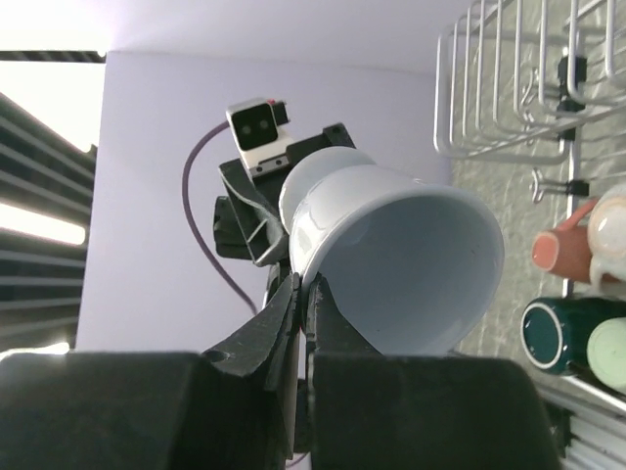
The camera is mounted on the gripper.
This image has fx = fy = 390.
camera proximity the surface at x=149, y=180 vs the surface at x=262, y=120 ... The surface at x=262, y=120.
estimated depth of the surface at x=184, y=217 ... 35.4 inches.
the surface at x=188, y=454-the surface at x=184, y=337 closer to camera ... The surface at x=188, y=454.
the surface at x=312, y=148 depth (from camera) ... 14.8 inches.
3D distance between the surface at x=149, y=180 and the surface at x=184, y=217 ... 4.8 inches.
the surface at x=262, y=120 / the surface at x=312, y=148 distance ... 2.3 inches.
